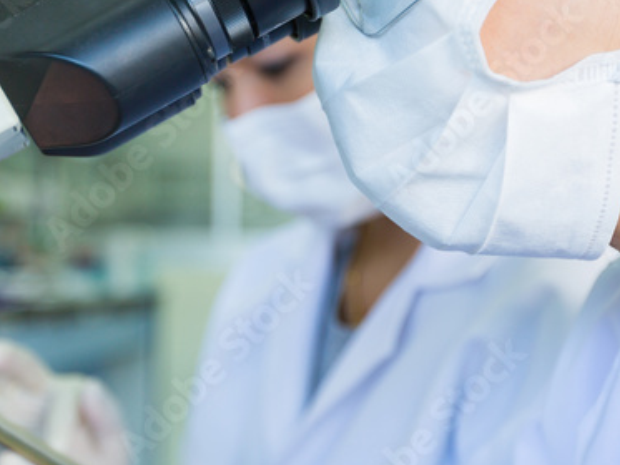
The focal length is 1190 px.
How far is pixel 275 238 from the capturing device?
1868mm

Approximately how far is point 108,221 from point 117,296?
6.24ft

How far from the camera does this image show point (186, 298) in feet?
13.8

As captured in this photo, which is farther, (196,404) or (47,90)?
(196,404)

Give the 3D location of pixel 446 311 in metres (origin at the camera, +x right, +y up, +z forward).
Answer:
(0.16, -0.09, 1.42)

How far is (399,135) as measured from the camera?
2.97 ft

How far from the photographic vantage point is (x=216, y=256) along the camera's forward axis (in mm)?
5251

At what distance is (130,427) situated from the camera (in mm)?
4288

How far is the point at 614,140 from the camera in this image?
845mm

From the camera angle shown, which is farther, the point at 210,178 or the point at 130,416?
the point at 210,178

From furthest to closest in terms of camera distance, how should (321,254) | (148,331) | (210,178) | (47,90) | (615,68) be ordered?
(210,178) → (148,331) → (321,254) → (615,68) → (47,90)

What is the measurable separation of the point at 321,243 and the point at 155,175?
396 cm

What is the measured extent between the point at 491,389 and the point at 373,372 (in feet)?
0.70

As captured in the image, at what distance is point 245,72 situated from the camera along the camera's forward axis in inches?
60.4

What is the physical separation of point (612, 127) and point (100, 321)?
303 cm

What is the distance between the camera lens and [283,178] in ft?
5.02

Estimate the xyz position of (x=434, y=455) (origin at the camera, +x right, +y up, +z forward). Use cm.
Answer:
(14, -24, 131)

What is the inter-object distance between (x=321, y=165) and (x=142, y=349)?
2.95m

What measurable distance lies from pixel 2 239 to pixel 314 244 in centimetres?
302

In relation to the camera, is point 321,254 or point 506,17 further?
point 321,254

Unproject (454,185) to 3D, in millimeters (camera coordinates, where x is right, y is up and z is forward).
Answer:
(108, 36, 891)

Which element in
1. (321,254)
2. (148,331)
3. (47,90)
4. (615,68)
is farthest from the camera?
(148,331)

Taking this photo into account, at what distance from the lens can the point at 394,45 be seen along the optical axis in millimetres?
899
